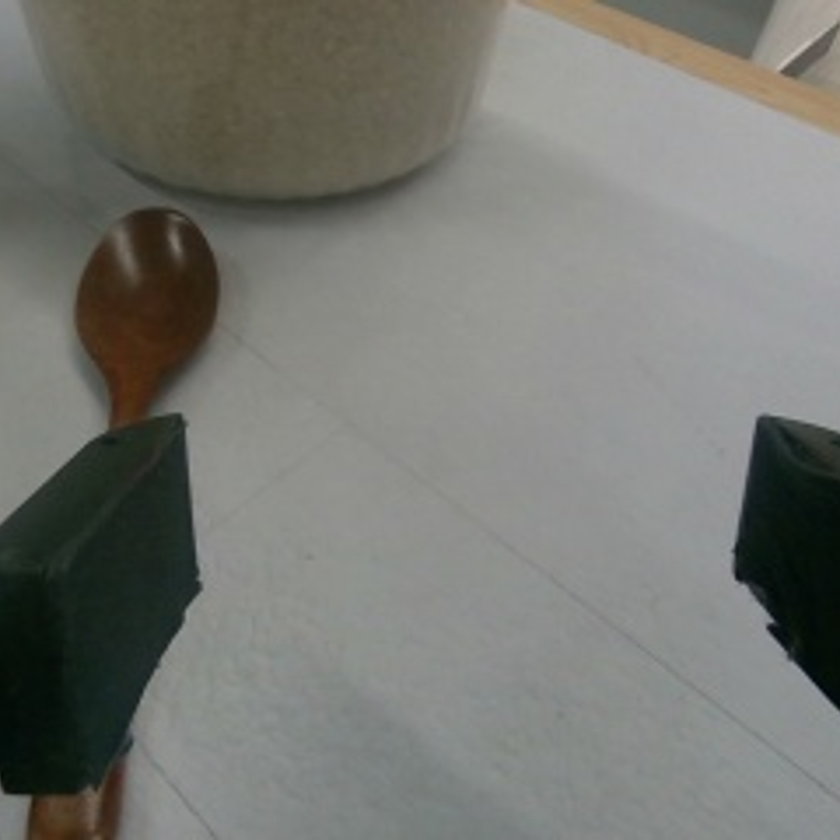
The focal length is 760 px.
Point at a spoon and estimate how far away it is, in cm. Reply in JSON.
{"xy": [148, 281], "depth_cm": 21.8}
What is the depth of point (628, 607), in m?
0.187
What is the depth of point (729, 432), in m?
0.228
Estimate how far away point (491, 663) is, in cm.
17.4
